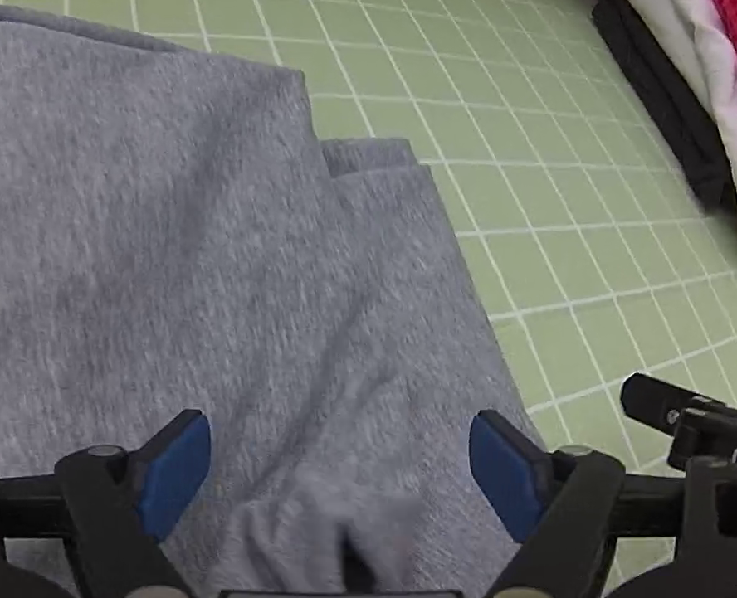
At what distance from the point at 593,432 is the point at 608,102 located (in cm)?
28.8

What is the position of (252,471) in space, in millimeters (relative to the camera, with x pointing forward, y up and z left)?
(199, -58, 38)

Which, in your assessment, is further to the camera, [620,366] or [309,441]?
[620,366]

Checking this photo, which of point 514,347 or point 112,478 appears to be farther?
point 514,347

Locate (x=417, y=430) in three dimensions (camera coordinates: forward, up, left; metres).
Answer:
(0.237, -0.051, -0.019)

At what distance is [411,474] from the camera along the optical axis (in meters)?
0.22

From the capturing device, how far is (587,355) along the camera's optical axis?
0.30 meters

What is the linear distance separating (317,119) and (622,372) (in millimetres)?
207

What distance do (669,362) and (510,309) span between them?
0.12m

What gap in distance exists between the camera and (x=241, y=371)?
0.21 metres

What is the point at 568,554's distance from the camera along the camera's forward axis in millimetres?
72

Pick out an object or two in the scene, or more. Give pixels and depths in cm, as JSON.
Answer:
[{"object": "green grid sheet", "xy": [506, 188], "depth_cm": 34.2}]

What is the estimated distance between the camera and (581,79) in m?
0.45

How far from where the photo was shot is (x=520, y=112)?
1.275ft

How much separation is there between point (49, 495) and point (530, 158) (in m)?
0.34

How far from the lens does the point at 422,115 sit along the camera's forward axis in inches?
13.55

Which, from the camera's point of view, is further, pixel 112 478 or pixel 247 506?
pixel 247 506

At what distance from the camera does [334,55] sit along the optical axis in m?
0.34
